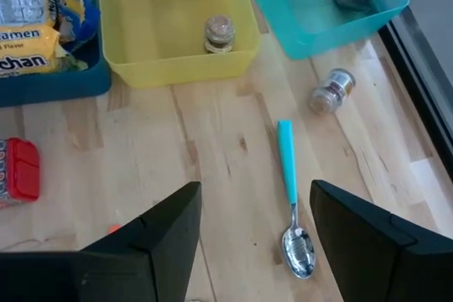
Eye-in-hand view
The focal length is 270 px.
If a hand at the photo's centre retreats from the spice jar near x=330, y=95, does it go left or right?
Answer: Left.
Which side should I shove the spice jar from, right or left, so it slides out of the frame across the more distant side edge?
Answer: Right.
